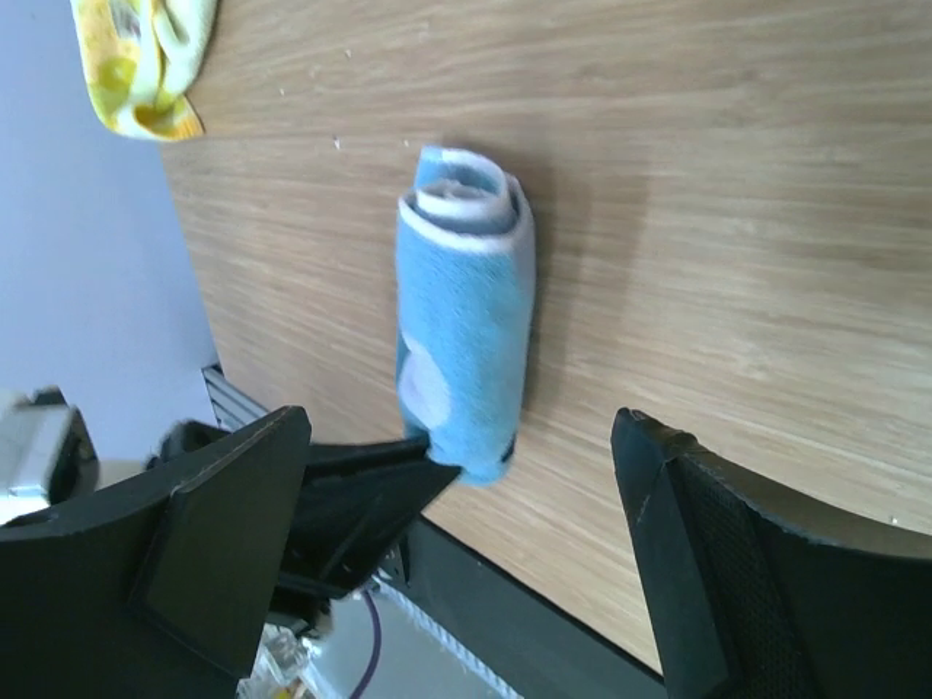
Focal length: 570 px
Q1. wondering how long the blue towel seen at [463, 254] is
Report lengths in millimeters. Number only.
A1. 148

Q2. Please compute the straight-line distance between the yellow towel seen at [143, 47] and the blue towel seen at [463, 254]. Report lengths in millimeters. Number only.
A2. 405

Q3. Range to the blue towel seen at [463, 254]? Report lengths in millimeters. Number only.
A3. 209

Q4. Could you tell me the width of the blue towel seen at [463, 254]? Report lengths in millimeters. Number only.
A4. 54

